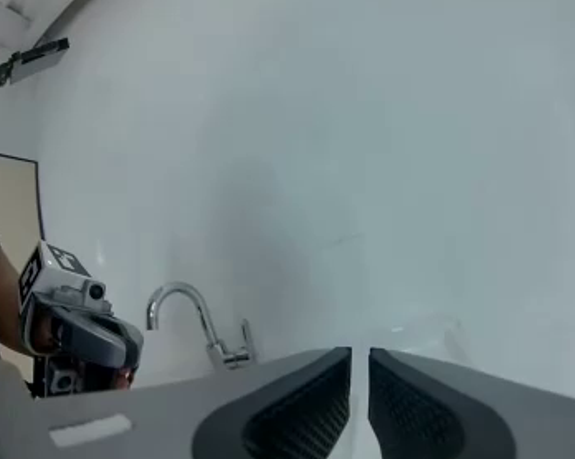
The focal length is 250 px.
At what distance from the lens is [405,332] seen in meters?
0.460

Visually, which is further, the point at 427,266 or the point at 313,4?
the point at 313,4

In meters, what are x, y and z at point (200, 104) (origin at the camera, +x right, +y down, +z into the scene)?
(-0.250, -0.335, 0.659)

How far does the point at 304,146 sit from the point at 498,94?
0.471 m

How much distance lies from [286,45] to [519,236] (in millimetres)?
736

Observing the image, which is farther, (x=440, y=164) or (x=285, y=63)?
(x=285, y=63)

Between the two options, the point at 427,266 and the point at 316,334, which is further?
the point at 316,334

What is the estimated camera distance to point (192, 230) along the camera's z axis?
0.648 metres

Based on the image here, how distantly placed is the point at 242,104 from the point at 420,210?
1.650 feet

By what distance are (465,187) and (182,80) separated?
0.822 metres

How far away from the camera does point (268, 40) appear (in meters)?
0.598

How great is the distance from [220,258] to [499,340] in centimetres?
67.3

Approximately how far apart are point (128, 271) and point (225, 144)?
0.483 meters

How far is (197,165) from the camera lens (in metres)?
0.650

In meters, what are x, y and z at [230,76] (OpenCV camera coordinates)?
(-0.171, -0.406, 0.631)

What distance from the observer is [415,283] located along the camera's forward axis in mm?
457

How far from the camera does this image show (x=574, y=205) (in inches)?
12.64

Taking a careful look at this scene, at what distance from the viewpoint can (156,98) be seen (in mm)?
728

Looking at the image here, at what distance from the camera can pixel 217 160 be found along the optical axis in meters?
0.628

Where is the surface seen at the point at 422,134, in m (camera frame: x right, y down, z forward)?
(0.277, -0.207, 0.457)

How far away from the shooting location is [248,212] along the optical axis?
1.942ft
